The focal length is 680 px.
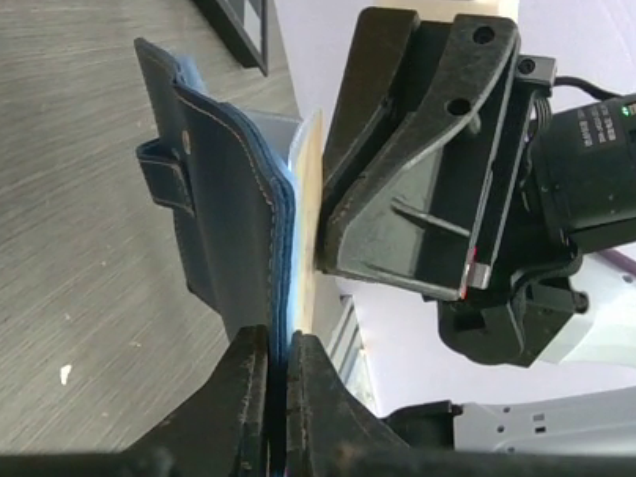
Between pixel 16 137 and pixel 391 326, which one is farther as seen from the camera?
pixel 391 326

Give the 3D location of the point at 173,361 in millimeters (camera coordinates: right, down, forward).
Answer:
(-90, 77, 417)

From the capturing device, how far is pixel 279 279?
126 mm

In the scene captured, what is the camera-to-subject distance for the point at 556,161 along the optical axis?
0.322 m

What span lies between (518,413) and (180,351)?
0.276 metres

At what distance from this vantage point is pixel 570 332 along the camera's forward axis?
0.381 metres

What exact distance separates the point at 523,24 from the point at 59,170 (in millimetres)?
564

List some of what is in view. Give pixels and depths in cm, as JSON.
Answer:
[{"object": "card holder", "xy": [240, 192], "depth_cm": 14.4}]

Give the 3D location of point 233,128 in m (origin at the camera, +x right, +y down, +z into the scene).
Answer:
(-0.018, -0.023, 0.141)

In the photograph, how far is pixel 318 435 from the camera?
0.085 meters

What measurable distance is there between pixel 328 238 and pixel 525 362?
9.90 inches

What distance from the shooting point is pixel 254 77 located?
25.42 inches

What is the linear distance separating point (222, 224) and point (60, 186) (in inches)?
8.21

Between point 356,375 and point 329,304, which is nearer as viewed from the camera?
point 329,304

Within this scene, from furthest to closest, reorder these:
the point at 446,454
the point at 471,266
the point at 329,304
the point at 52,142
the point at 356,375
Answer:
the point at 356,375 > the point at 329,304 > the point at 52,142 > the point at 471,266 > the point at 446,454

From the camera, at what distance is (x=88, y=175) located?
359 mm

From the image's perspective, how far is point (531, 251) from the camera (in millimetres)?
348

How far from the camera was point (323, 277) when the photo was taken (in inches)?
30.30
